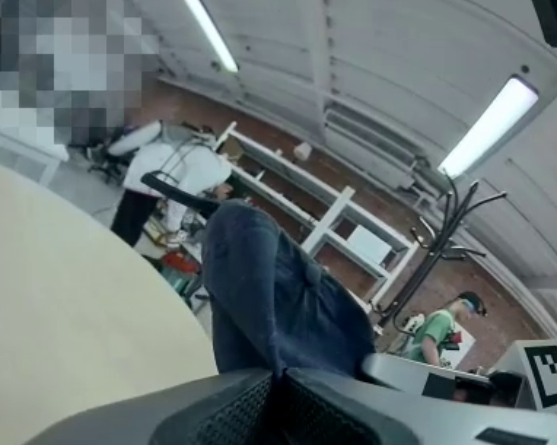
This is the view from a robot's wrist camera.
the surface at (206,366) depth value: 0.34 metres
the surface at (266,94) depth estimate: 3.77 metres
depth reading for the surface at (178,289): 1.62 metres
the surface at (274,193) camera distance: 2.73 metres
